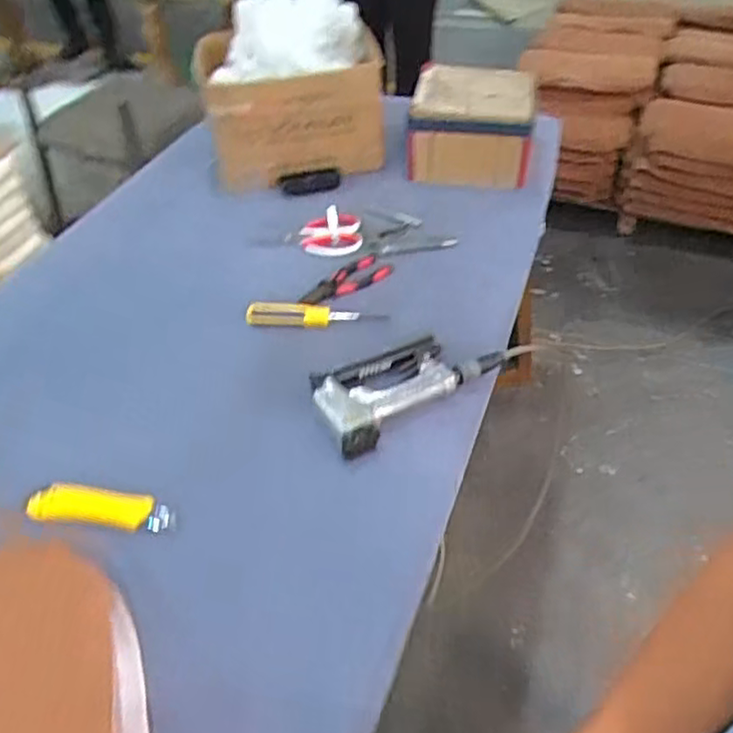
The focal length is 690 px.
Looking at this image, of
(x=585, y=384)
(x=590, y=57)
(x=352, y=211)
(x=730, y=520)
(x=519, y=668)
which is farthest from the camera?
(x=590, y=57)

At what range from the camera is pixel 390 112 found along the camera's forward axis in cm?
122.6

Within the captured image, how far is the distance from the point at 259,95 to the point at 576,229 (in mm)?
1484

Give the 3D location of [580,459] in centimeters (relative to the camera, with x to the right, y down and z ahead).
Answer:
(53.9, 23.4, 173.0)

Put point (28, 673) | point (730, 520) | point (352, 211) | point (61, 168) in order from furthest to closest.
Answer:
point (61, 168), point (730, 520), point (352, 211), point (28, 673)

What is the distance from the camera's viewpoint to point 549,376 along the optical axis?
189.7 cm

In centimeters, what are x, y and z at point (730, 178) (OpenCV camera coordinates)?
(107.3, -55.4, 202.4)

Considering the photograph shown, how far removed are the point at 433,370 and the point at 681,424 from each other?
117.3 centimetres

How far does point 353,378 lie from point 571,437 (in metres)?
1.067

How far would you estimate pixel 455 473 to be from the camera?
84.3cm

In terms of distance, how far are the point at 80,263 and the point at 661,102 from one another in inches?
69.43

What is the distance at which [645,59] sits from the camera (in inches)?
84.56

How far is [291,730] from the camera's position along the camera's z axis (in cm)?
60.4

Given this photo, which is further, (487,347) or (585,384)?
(585,384)

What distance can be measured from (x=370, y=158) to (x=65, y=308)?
1.964 ft

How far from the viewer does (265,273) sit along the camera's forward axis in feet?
3.674

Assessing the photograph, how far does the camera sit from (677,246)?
86.14 inches

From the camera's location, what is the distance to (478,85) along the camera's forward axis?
48.00 inches

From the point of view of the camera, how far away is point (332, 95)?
1.132m

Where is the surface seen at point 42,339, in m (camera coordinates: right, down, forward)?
(-0.541, -0.046, 1.148)

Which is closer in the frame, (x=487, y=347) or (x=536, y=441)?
(x=487, y=347)

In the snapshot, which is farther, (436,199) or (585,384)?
(585,384)

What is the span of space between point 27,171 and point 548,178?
6.697 ft
